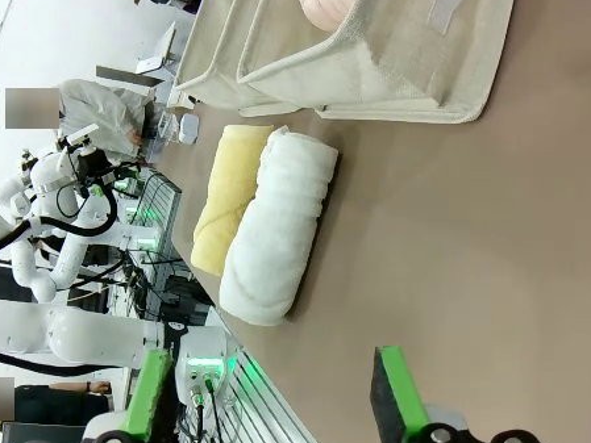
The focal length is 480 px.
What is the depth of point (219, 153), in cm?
67.3
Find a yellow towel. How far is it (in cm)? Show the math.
Pixel: (232, 187)
Endpoints: (207, 271), (248, 127)
Apparent size = sqrt((248 - 207)^2 + (271 - 127)^2) = 150 px
True size ≈ 20.8 cm
Depth = focal length * true size / apparent size = 480 * 20.8 / 150 = 66.6 cm
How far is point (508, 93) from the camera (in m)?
0.312
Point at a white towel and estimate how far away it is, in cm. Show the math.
Pixel: (267, 259)
Endpoints: (246, 320), (308, 137)
Apparent size = sqrt((308 - 246)^2 + (320 - 137)^2) = 193 px
True size ≈ 20.4 cm
Depth = focal length * true size / apparent size = 480 * 20.4 / 193 = 50.7 cm
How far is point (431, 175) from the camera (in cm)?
37.6
